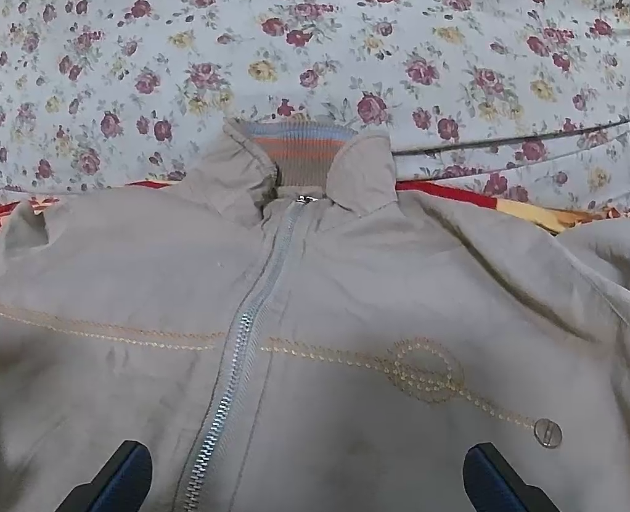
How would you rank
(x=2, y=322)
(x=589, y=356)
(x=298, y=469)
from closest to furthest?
1. (x=298, y=469)
2. (x=589, y=356)
3. (x=2, y=322)

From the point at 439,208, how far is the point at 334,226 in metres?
0.076

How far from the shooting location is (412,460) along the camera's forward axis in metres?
0.127

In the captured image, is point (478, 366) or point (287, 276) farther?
point (287, 276)

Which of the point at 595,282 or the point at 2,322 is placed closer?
the point at 595,282

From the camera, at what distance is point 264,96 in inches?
12.68

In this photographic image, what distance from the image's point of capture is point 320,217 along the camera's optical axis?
271mm

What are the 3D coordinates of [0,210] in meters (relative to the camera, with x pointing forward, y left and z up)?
(0.379, 0.415, 0.089)

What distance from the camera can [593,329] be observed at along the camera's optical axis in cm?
14.7

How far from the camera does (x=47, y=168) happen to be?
1.189 ft

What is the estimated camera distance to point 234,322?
18.7 centimetres

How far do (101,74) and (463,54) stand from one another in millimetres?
367

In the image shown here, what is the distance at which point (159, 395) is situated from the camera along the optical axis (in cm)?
15.1

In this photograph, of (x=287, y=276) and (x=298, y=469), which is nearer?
(x=298, y=469)

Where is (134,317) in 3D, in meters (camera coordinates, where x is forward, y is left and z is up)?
(0.191, 0.100, -0.031)

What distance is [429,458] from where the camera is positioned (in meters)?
0.128

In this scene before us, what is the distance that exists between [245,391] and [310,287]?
0.074 metres

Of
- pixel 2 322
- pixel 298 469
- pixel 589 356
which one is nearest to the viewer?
pixel 298 469

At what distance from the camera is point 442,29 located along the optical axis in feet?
1.009

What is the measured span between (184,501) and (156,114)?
340 mm

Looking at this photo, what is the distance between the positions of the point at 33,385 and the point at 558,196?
43.5cm

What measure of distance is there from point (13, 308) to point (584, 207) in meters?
0.488

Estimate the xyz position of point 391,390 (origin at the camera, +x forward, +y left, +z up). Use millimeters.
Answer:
(154, -33, -57)
